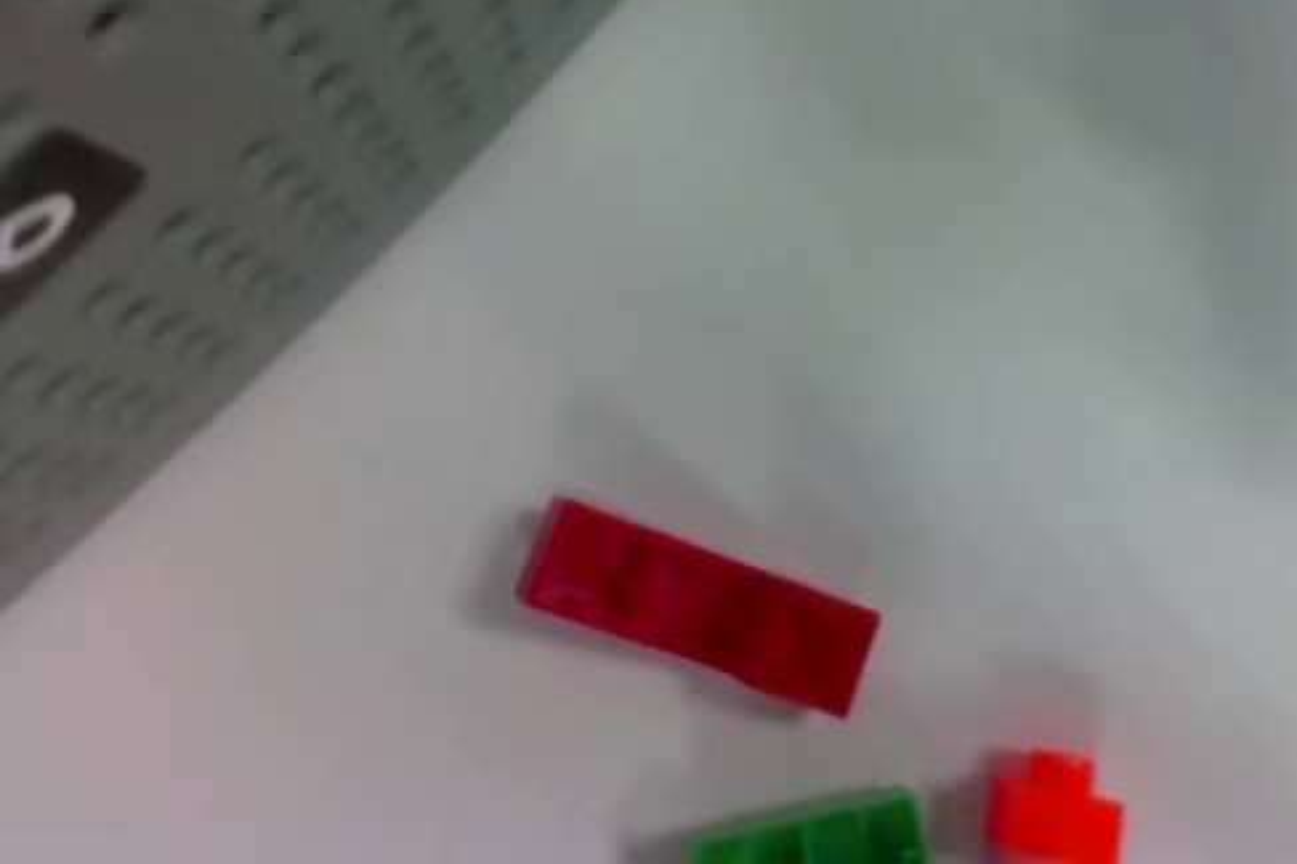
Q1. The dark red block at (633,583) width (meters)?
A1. 0.015 m.

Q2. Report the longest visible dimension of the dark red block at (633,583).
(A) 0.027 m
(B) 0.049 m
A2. (B)

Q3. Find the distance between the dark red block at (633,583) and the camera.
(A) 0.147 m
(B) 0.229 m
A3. (B)

